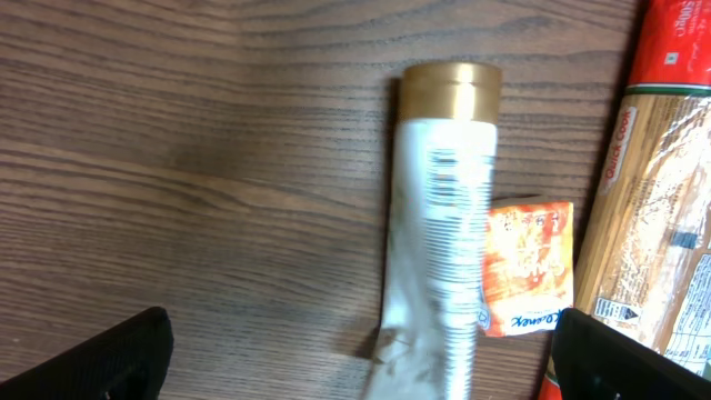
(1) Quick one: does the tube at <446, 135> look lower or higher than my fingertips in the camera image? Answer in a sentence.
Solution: The tube at <446, 135> is higher in the camera image.
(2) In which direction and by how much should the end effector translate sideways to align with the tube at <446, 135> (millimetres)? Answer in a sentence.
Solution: The left/right displacement of the tube at <446, 135> relative to the tool tip is 42 millimetres to the right.
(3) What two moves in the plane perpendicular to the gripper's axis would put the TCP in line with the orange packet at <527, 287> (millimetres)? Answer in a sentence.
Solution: The alignment correction needed for the orange packet at <527, 287> in the tool frame is 95 millimetres to the right and 58 millimetres down.
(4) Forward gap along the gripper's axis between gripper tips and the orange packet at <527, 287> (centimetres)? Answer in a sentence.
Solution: Along the gripper's pointing direction, the orange packet at <527, 287> lies ahead of the fingertips by 8.8 centimetres.
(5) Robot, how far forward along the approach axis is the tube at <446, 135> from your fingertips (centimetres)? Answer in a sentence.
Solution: The forward offset of the tube at <446, 135> from the gripper's fingertips along the tool axis is 9.4 centimetres.
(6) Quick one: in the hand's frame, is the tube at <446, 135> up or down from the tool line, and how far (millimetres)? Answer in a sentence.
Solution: The up/down move of the end effector in its own frame that lines it up with the tube at <446, 135> is 26 millimetres up.
